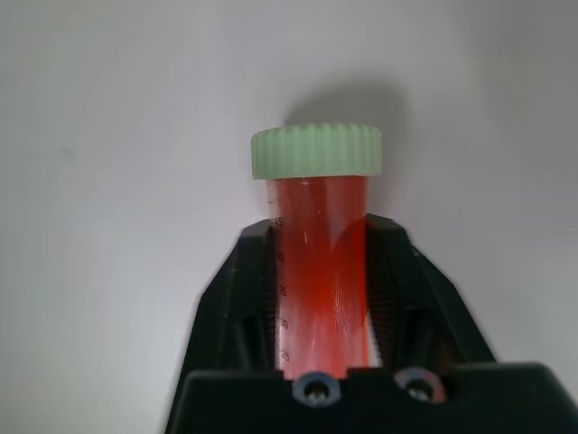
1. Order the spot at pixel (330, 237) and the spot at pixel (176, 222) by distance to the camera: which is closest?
spot at pixel (330, 237)
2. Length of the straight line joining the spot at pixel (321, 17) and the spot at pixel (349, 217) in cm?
6.0
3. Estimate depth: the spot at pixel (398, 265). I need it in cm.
7.7
